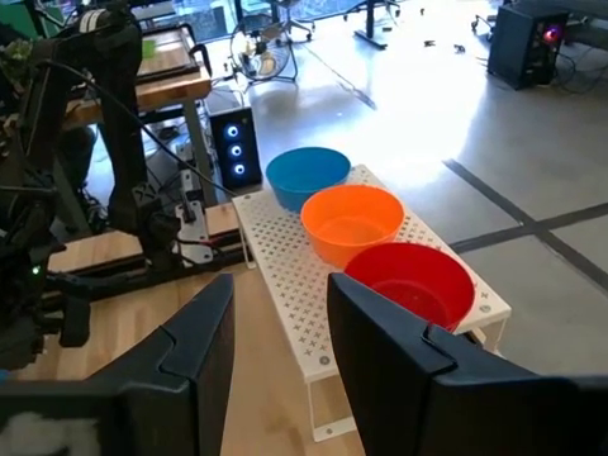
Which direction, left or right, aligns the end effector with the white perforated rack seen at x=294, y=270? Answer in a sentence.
Horizontally, the white perforated rack is offset from the gripper to the right.
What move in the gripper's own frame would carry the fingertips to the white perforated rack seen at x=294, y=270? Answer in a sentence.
In the end effector's own frame, reaching the white perforated rack seen at x=294, y=270 takes a move of 1.6 in to the right, 6.6 in down and 13.5 in forward.
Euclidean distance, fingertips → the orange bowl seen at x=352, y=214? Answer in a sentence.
The gap between the jaw tips and the orange bowl seen at x=352, y=214 is about 16.9 in.
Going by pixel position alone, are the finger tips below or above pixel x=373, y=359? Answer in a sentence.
The finger tips appear above pixel x=373, y=359 in the image.
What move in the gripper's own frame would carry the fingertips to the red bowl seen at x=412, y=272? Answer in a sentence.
Measured from the fingertips in the end effector's frame, the red bowl seen at x=412, y=272 lies 6.2 in to the right, 5.7 in down and 11.5 in forward.
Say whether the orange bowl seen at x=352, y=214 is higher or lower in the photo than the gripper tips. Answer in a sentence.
In the photo, the orange bowl seen at x=352, y=214 appears higher than the gripper tips.
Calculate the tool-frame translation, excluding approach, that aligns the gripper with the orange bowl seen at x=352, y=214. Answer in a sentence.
Aligning the claw with the orange bowl seen at x=352, y=214 in the gripper's own frame takes 4.6 in to the right and 4.6 in down.
